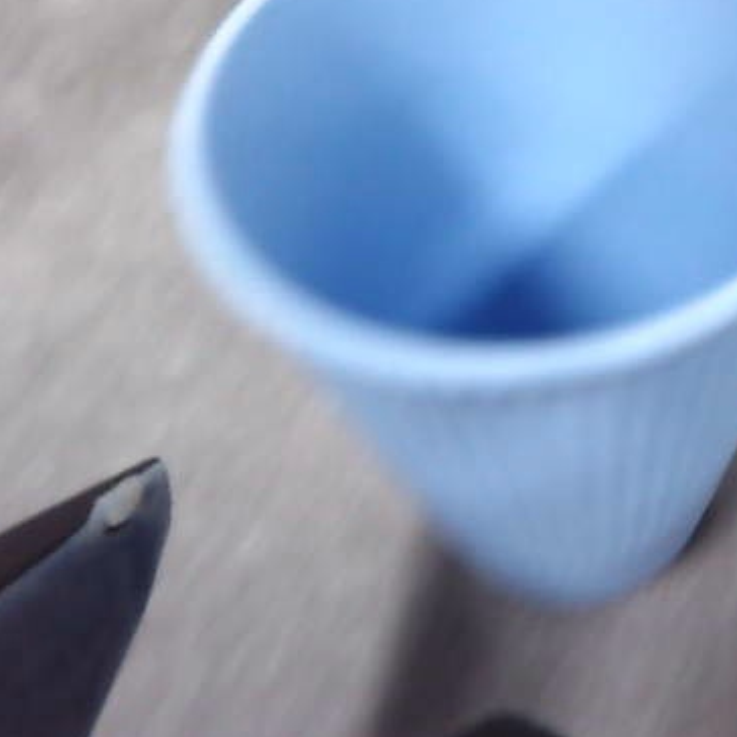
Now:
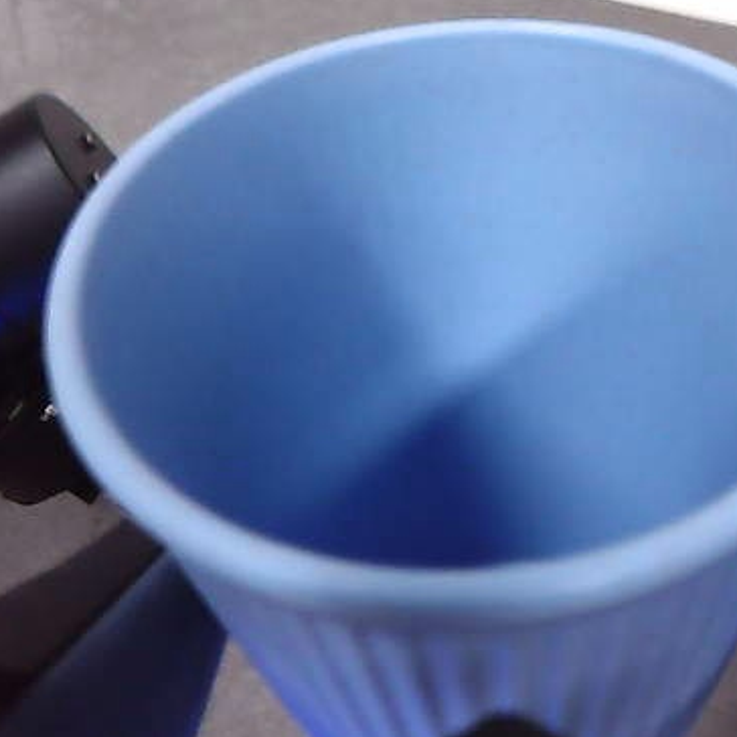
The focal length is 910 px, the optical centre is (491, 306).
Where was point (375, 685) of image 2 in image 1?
moved
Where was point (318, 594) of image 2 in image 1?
moved
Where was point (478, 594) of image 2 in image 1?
moved
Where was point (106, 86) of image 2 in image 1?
out of view
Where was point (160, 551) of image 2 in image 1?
on the gripper
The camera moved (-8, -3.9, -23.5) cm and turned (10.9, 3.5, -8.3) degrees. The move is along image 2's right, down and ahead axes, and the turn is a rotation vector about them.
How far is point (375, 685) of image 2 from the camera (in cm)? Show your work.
In image 1: it moved, so can't triangulate
Depth ≈ 7.0 cm
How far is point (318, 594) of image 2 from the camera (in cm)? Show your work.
In image 1: it moved, so can't triangulate
Depth ≈ 6.0 cm
